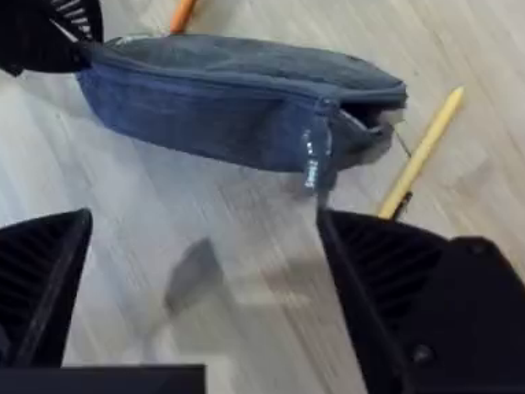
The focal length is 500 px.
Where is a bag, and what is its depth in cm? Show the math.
Position in the image: (263, 105)
Opposite edges: (82, 53), (389, 137)
Size in pixels = sqrt((389 - 82)**2 + (137 - 53)**2) = 318 px
Physical size ~ 20.7 cm
Distance = focal length * physical size / size in pixels = 500 * 20.7 / 318 = 32.5 cm
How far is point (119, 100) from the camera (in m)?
0.34
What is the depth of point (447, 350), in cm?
10.8
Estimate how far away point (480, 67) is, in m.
0.36
